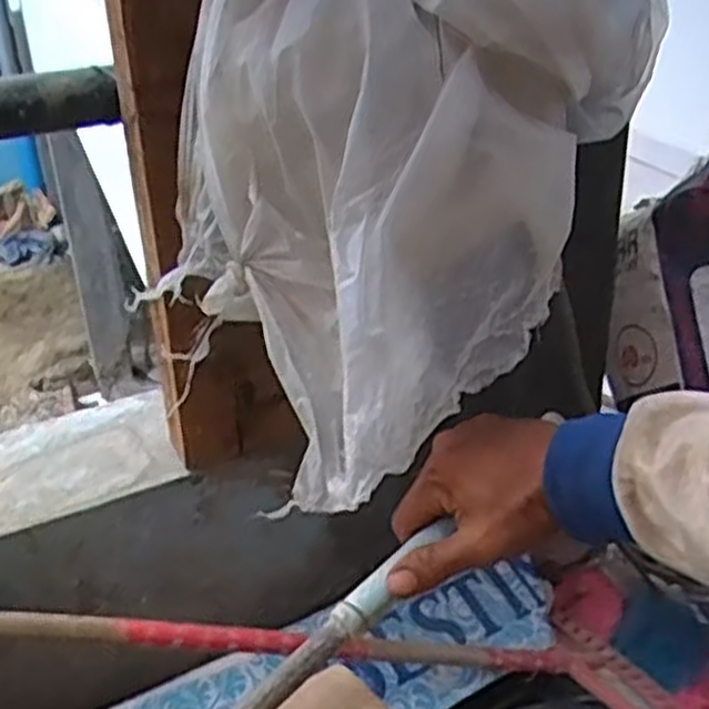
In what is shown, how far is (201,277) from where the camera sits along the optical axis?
600 millimetres

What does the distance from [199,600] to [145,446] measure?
153mm

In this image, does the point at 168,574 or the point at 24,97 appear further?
the point at 168,574

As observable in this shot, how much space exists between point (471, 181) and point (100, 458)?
1.473 feet

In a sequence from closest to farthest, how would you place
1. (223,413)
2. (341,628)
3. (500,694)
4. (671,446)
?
(671,446) → (341,628) → (223,413) → (500,694)

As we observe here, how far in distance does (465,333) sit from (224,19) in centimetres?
24.0

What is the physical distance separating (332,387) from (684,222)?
1.423ft

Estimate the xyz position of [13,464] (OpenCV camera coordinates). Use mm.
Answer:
(-302, 96, 790)

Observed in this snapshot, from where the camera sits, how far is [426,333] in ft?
1.729

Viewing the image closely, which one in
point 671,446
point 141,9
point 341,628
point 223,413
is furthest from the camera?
point 223,413

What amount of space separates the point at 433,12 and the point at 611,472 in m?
0.281

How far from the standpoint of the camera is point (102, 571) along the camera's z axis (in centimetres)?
78.1

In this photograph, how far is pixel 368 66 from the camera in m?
0.491

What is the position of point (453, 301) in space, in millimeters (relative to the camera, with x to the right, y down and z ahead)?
(60, -32, 527)

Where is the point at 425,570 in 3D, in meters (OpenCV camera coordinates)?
(0.041, 0.124, 0.516)

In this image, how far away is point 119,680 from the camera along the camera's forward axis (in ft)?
2.748

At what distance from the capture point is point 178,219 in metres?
0.616

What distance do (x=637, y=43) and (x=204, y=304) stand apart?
33.7 centimetres

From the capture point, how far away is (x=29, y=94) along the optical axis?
62.3 cm

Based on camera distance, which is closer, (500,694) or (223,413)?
(223,413)

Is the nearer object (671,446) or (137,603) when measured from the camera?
(671,446)

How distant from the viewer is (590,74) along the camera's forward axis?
568 millimetres

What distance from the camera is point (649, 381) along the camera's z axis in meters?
0.858
